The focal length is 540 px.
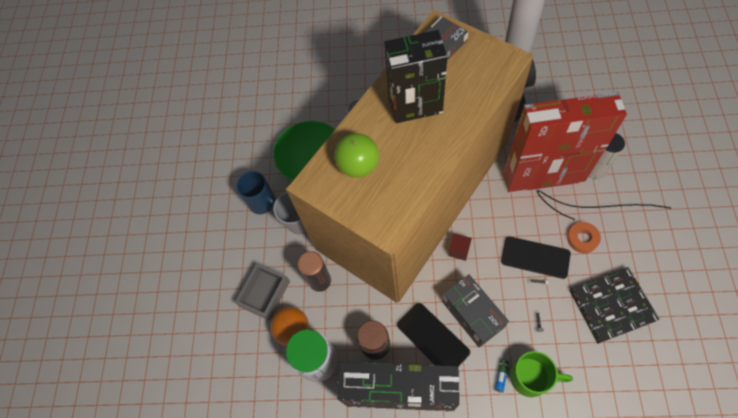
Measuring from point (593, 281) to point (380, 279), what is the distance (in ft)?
1.533

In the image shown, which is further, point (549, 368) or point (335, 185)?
point (549, 368)

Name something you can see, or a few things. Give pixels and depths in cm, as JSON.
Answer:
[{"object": "box", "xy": [399, 386], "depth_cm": 97.5}, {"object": "mug", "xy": [253, 187], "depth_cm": 133.4}]

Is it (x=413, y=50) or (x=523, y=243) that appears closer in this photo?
(x=413, y=50)

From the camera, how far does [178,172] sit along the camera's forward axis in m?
1.395

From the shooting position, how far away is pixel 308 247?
1.281 m

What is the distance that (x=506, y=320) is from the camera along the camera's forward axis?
1.102 meters

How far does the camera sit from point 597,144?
3.704 feet

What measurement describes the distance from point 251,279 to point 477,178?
565 millimetres

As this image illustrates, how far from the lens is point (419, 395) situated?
966mm

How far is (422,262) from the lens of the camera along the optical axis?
1.200 meters

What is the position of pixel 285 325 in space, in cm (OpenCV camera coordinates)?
(-17.6, 24.3, 113.1)

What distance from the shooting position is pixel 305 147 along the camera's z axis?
139.2 centimetres

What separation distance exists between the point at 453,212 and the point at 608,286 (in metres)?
0.367

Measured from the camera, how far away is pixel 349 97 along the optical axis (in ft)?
4.763

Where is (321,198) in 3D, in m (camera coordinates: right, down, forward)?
(-0.086, -0.020, 0.975)

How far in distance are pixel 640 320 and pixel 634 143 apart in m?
0.449

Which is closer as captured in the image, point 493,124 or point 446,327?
point 493,124
